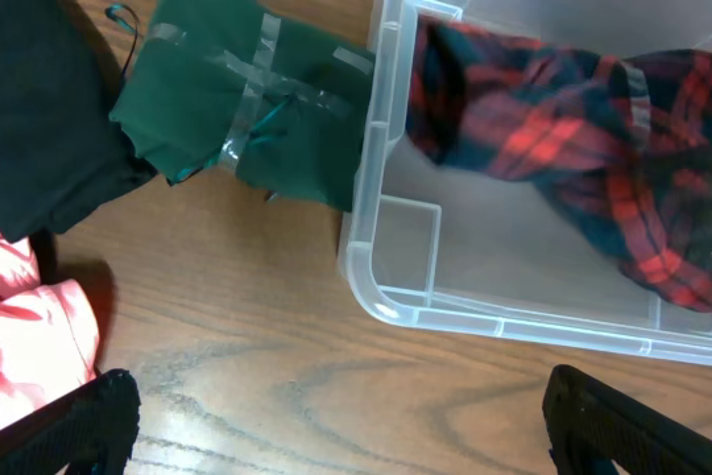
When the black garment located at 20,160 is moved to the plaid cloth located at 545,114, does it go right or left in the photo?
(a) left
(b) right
b
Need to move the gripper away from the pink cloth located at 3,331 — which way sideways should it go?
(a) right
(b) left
a
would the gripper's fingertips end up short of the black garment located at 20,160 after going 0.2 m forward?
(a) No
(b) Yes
a
